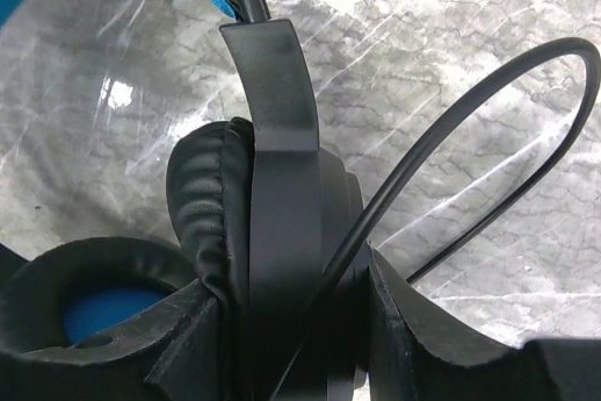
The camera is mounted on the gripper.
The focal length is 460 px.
Sweeping the blue-banded headset seen at 272,221 away from the marble seen at 109,65 means moving it which way in the image, right or left? right
If this photo were rotated 90 degrees counterclockwise, would the marble seen at 109,65 be below or above the blue-banded headset seen at 272,221? below
Would a student be correct in claiming the camera is closer to the blue-banded headset seen at 272,221 than to the marble seen at 109,65? yes
In pixel coordinates where y counts downward from the top row, which of the blue-banded headset seen at 272,221 or the marble seen at 109,65 has the larger y value? the blue-banded headset
